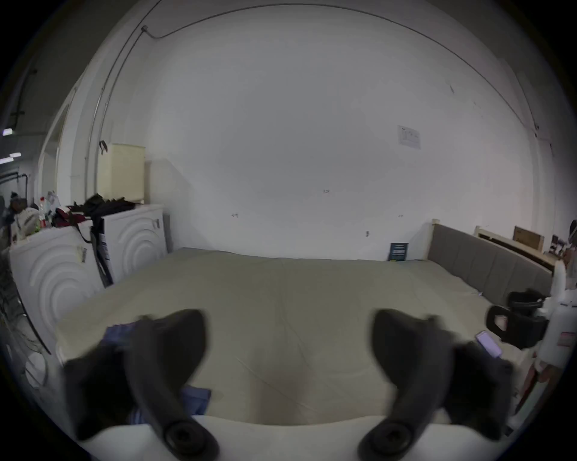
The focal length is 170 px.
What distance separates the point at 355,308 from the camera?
0.630m

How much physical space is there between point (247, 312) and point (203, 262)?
0.544m

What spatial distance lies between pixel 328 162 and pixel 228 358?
1.191 m

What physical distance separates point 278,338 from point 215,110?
4.952 feet

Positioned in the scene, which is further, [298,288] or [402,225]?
[402,225]

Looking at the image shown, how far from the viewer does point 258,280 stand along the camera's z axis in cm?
83.1

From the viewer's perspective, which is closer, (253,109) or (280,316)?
(280,316)

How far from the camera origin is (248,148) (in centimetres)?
110.4

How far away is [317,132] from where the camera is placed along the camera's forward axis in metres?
1.052

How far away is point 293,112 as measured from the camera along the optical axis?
3.365ft

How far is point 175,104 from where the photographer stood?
1.017 metres

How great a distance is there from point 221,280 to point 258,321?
34.6cm

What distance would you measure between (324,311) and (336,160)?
0.953m

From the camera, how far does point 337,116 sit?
101.1cm

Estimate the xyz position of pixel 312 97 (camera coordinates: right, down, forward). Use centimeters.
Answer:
(16.9, -97.6, 98.7)

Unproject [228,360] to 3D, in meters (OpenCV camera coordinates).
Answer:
(-0.171, 0.365, 0.373)

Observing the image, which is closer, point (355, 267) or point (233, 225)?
point (355, 267)

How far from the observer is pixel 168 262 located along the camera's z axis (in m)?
0.901

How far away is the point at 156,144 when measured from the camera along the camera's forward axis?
111.0 centimetres

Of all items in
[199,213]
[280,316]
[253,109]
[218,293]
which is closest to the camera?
[280,316]

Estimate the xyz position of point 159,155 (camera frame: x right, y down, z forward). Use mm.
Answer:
(-1146, -679, 1133)

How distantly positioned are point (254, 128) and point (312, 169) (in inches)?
20.14

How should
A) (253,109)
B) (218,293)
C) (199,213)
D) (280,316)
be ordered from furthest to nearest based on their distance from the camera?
(199,213)
(253,109)
(218,293)
(280,316)
